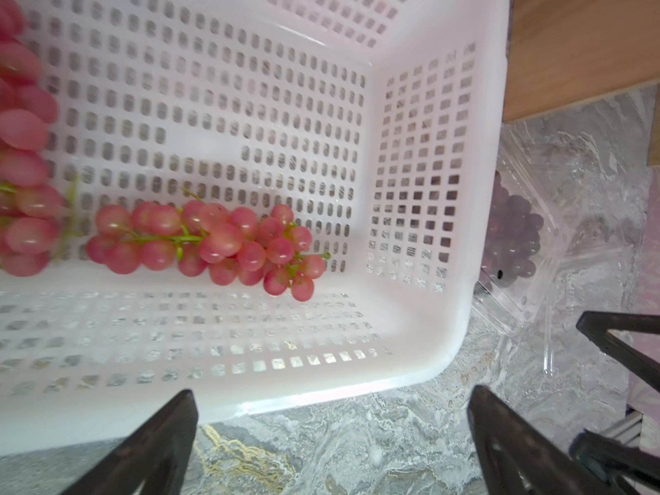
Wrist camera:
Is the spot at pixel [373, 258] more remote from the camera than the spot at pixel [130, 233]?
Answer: yep
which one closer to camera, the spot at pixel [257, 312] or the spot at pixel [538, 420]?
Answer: spot at pixel [257, 312]
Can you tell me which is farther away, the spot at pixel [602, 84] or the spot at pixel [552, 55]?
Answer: spot at pixel [552, 55]
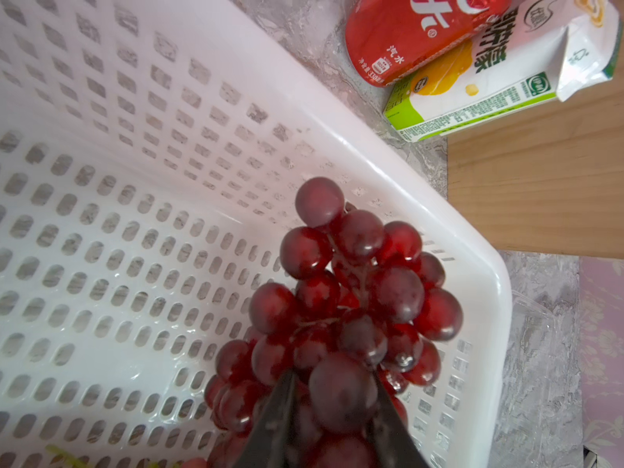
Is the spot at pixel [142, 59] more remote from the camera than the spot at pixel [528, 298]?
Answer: nope
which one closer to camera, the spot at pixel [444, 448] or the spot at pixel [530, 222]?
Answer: spot at pixel [444, 448]
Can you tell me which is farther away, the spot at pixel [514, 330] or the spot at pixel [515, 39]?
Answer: spot at pixel [514, 330]
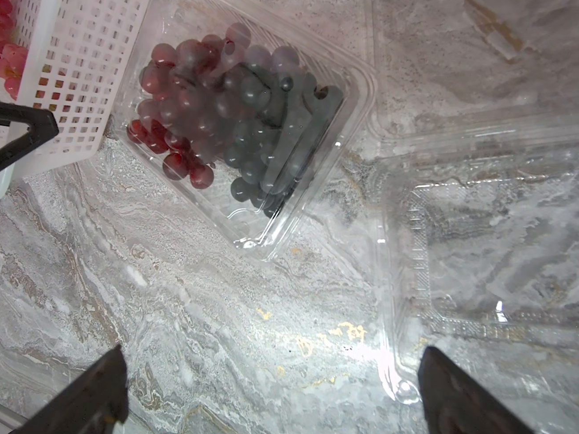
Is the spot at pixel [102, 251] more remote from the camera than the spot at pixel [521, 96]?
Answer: yep
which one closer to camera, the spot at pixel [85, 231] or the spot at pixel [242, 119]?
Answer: spot at pixel [242, 119]
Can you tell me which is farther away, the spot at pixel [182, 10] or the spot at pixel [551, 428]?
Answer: spot at pixel [182, 10]
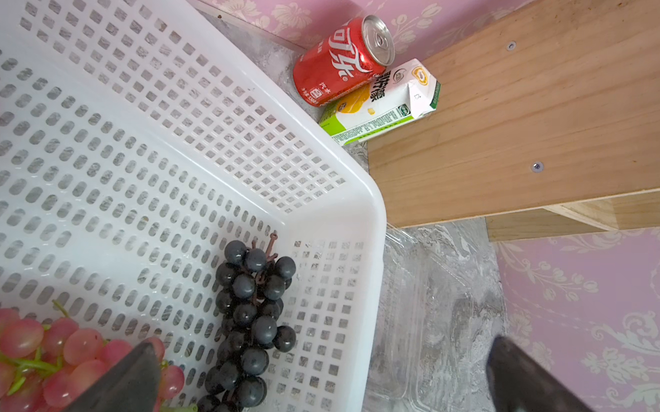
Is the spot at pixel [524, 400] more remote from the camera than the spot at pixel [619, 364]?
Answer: nope
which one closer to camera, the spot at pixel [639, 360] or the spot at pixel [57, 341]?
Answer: spot at pixel [57, 341]
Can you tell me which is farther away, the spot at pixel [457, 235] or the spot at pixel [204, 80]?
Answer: spot at pixel [457, 235]
